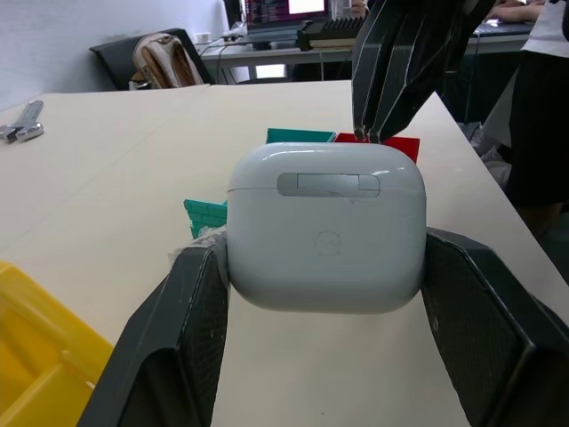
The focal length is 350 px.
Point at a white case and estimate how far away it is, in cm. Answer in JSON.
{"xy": [326, 218], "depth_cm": 8.9}
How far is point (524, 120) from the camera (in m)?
0.85
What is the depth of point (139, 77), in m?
1.01
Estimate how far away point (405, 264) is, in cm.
8.6
